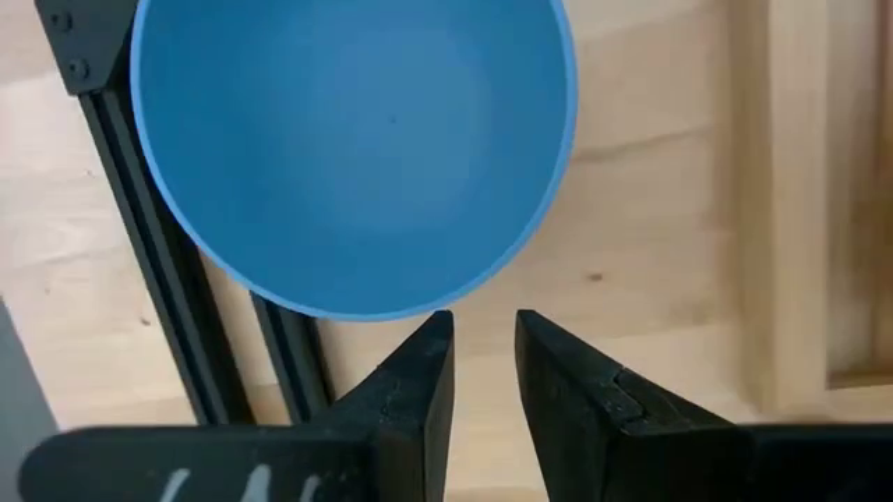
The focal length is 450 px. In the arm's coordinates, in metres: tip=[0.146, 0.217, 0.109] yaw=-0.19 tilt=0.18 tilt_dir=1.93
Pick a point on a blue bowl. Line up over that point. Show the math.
Blue bowl: pixel (355, 123)
Going straight down, the gripper lands at: (492, 284)
Gap right in the picture ≈ -0.062 m
Gap up in the picture ≈ 0.059 m
Picture right, in the arm's axes = (cos(yaw), sin(yaw)) = (cos(-0.19), sin(-0.19)) = (0.982, -0.189)
Picture up, in the arm's axes = (-sin(yaw), cos(yaw)) = (0.189, 0.982)
Move = gap right * picture right + gap up * picture up = -0.062 * (0.982, -0.189) + 0.059 * (0.189, 0.982) = (-0.050, 0.070) m
New position = tip + move = (0.146, 0.217) + (-0.050, 0.070) = (0.096, 0.287) m
Distance to move = sqrt((-0.050)^2 + 0.070^2) = 0.086 m
Lined up to begin with (within 0.02 m)? 0.086 >= 0.02, so no
